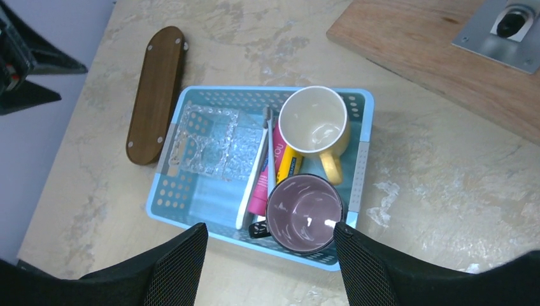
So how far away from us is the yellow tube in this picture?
about 39.0 centimetres
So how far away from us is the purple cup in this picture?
about 33.1 centimetres
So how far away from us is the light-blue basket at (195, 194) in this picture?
about 47.7 centimetres
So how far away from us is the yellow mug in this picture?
about 38.3 centimetres
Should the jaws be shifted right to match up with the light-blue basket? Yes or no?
no
